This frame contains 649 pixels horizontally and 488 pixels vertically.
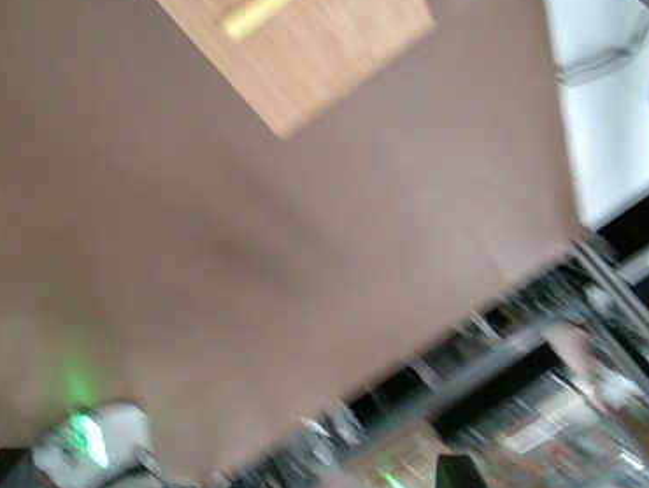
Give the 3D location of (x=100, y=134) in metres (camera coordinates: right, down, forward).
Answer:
(-0.250, -0.123, 0.743)

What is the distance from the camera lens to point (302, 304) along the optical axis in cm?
131.0

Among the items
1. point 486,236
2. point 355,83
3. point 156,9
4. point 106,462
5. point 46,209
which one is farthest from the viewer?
point 486,236

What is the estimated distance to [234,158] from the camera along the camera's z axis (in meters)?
0.89

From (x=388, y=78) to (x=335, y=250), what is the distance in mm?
379

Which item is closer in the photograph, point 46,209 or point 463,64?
point 46,209

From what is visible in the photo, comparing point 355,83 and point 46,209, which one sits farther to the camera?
point 355,83

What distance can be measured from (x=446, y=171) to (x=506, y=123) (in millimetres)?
124

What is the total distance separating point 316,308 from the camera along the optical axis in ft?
4.45

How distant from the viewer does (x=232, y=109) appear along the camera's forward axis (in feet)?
2.68

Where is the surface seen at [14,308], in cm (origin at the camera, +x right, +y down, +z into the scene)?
(-42.2, 8.7, 89.9)

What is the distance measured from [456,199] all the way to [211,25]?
70.6 cm

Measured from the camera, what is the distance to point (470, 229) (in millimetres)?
1413

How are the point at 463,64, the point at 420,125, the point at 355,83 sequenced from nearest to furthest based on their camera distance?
the point at 355,83 < the point at 463,64 < the point at 420,125

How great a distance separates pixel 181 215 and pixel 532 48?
57.0 cm

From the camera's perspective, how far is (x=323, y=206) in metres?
1.08

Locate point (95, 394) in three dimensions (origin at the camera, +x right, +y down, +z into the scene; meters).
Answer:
(-0.407, 0.266, 1.185)

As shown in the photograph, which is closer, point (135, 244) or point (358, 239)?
point (135, 244)

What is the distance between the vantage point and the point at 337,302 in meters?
1.38

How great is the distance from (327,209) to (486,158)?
0.32 m

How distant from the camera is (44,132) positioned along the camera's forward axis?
70.2 cm

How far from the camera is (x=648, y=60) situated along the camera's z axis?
1230mm

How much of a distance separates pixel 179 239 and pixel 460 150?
1.616 ft
